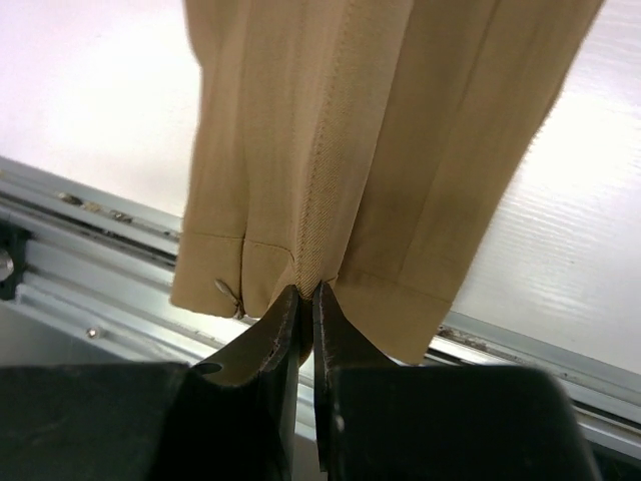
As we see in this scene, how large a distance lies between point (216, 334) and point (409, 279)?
154 millimetres

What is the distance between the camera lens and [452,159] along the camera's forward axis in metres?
0.230

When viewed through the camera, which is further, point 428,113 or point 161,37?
point 161,37

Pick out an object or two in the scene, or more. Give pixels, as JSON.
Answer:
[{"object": "tan-brown skirt", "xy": [331, 130]}]

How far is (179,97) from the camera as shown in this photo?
0.280 metres

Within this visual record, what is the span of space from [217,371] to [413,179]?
0.190 m

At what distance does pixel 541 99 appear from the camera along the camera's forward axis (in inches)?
8.53

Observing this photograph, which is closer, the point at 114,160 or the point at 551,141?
the point at 551,141

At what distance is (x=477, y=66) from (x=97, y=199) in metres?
0.289

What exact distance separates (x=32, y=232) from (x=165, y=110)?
17.2 cm

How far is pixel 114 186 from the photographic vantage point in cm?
30.6

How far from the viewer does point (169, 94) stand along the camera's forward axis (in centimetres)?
28.1

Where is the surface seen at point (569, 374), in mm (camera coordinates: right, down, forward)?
(153, 81, 243)

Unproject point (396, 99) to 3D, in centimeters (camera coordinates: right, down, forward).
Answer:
(4.3, -8.3, 22.9)

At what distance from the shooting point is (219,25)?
0.806ft

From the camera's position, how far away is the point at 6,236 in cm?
33.6

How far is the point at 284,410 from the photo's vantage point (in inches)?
2.87
